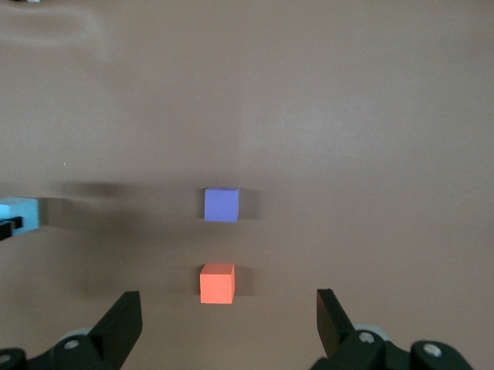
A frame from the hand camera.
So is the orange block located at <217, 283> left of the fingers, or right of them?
That's left.
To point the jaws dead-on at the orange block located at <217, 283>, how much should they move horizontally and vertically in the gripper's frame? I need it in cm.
Move the gripper 4.7 cm to the left and 17.7 cm down.
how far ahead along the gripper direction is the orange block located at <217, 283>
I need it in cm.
40.1 cm.
